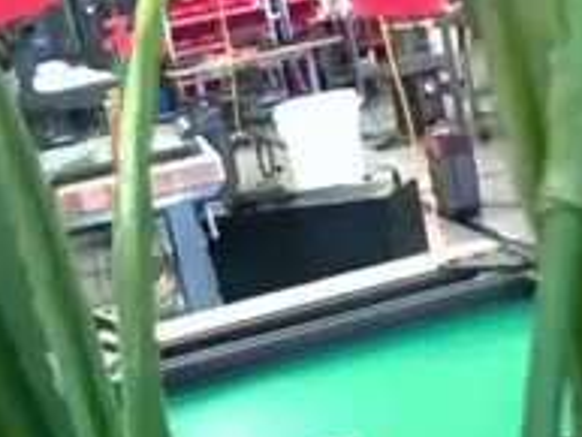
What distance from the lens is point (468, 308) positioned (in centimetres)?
67.4

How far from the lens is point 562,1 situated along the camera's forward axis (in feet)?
0.37

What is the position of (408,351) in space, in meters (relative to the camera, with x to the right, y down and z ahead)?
(0.078, 0.087, 0.635)

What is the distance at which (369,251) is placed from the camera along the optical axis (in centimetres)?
259.5

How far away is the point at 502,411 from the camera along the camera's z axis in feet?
1.68

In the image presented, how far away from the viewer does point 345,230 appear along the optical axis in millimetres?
2599

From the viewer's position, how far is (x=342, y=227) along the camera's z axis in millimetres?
2597

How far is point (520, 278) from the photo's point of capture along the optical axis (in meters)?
0.68

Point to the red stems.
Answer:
[7, 342]

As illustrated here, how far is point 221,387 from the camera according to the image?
64.3 cm
